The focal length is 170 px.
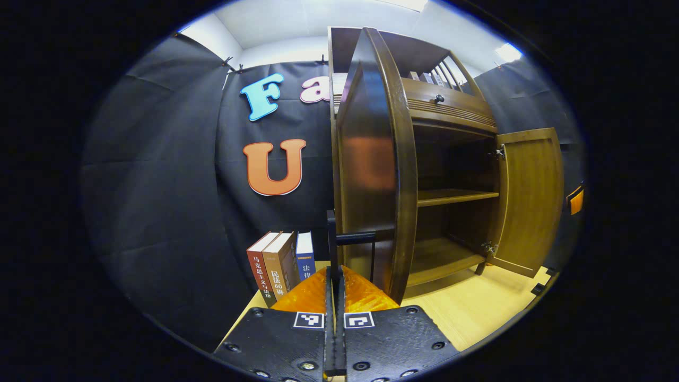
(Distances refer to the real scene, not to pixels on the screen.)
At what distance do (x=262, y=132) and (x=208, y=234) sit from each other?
1.993ft

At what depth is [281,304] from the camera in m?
0.074

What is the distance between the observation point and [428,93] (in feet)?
1.083

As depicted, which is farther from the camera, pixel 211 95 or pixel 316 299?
pixel 211 95

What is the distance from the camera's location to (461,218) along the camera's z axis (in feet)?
1.938

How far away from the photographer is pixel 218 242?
625 mm

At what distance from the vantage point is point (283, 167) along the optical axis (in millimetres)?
761

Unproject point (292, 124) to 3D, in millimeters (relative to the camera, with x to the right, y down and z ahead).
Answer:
(-221, -380, 752)

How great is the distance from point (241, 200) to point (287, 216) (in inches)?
9.81

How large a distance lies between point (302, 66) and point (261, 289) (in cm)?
120.8

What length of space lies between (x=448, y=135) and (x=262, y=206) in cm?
82.8

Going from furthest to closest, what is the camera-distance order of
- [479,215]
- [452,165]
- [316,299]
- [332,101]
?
[452,165], [479,215], [332,101], [316,299]

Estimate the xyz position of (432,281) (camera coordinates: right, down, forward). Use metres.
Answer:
(0.351, 0.374, 0.474)

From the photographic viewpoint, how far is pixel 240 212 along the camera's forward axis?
0.733 metres

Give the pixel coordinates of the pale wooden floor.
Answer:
[477,307]

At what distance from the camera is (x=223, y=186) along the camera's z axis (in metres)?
0.704

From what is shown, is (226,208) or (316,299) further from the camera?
(226,208)

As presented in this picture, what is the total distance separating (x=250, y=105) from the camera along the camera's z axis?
70.8 centimetres
